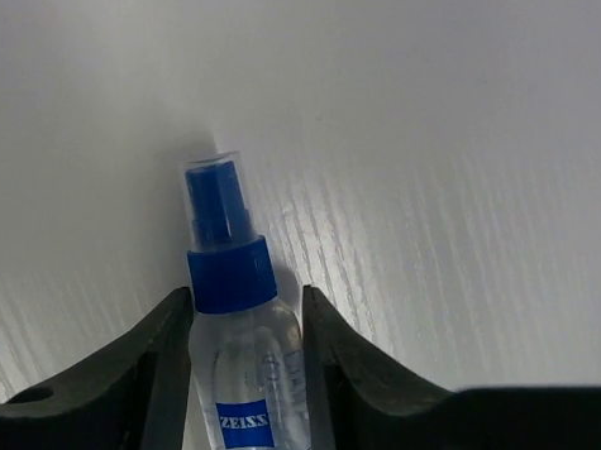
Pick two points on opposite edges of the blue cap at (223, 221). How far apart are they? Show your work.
Actual size: about 4.2 cm
Opposite edges: (214, 158), (237, 309)
Size in the image = sqrt((237 - 214)^2 + (309 - 158)^2) = 153 px
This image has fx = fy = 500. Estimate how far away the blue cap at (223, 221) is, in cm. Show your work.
Distance = focal length * actual size / size in the image = 500 * 4.2 / 153 = 13.7 cm
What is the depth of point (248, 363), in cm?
13.1
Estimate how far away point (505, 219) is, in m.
0.168
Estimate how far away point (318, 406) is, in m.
0.103
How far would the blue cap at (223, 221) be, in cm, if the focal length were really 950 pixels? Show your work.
Distance = focal length * actual size / size in the image = 950 * 4.2 / 153 = 26.1 cm
